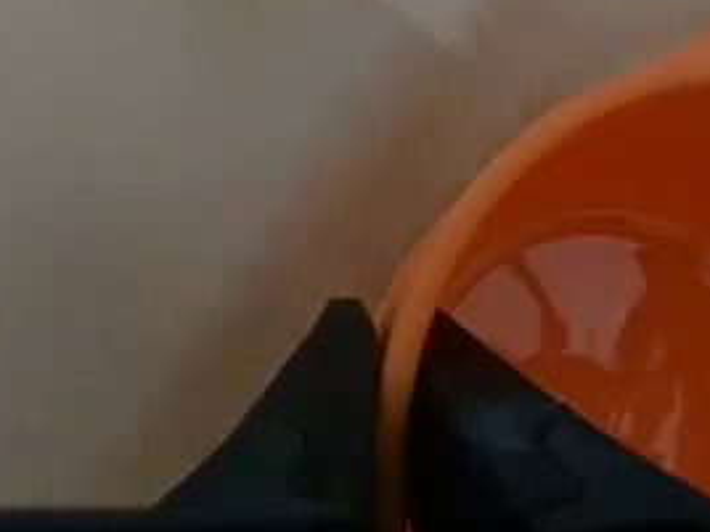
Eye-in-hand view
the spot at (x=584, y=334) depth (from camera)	14.0cm
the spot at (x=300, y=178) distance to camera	13.0cm
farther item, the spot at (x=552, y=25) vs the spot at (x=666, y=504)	The spot at (x=552, y=25)
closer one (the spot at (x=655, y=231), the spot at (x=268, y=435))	The spot at (x=268, y=435)
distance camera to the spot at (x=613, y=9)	15.0cm
